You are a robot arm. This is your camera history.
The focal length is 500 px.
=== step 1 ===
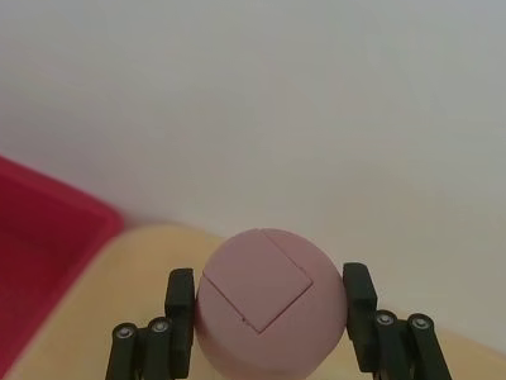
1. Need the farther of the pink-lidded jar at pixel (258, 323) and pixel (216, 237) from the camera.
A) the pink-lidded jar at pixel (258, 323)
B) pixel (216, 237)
B
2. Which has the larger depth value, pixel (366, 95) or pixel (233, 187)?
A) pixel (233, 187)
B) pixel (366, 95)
A
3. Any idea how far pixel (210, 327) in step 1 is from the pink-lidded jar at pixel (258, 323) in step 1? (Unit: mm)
15 mm
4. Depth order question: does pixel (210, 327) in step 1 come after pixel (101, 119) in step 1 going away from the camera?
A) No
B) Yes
A
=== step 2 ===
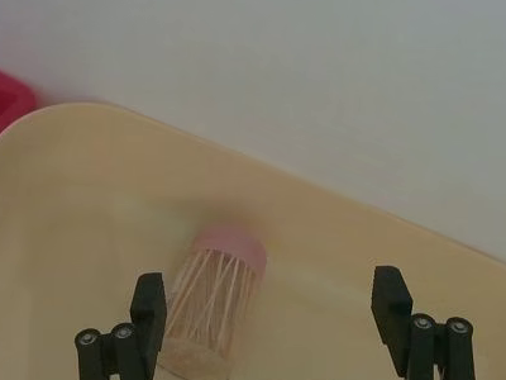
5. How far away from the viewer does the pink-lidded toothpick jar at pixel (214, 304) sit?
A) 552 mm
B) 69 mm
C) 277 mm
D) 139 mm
C
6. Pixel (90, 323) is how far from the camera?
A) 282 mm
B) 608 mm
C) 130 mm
A
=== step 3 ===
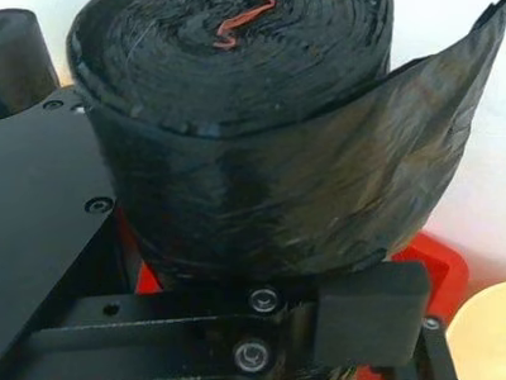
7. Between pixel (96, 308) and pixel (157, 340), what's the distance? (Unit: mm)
12 mm
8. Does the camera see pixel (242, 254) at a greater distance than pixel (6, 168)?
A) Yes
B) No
B
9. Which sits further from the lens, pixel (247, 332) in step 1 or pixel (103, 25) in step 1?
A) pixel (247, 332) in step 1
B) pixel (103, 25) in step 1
B
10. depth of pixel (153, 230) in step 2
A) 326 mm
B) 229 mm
A
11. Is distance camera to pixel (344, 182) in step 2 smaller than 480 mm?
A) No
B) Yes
B
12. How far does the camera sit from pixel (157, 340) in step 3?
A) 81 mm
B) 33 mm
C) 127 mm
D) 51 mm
A
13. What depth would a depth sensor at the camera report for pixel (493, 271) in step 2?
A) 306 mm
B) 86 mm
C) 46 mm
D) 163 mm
A
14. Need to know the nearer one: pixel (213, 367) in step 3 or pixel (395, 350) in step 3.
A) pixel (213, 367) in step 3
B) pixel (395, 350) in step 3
A
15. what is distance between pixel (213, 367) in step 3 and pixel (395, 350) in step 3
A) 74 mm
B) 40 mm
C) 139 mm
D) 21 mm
B
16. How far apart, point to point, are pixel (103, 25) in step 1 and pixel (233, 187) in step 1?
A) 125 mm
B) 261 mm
A
